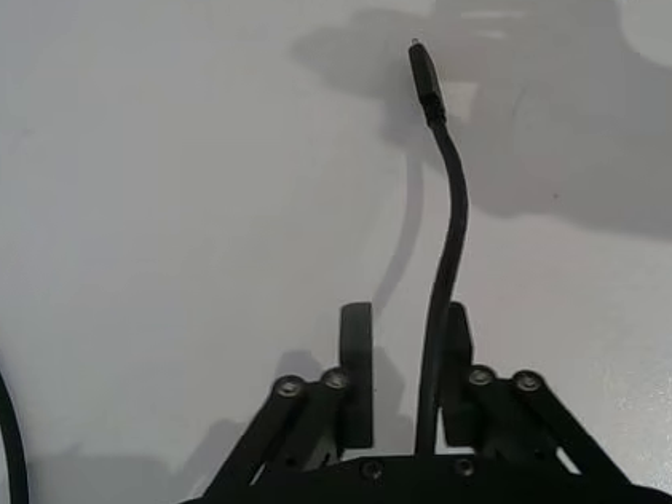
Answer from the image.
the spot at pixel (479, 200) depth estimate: 0.21 m.
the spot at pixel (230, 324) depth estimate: 0.21 m.
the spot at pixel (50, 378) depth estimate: 0.21 m.
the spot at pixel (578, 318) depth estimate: 0.19 m.
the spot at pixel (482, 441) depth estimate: 0.14 m.
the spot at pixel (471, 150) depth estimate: 0.22 m.
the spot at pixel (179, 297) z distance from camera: 0.21 m.
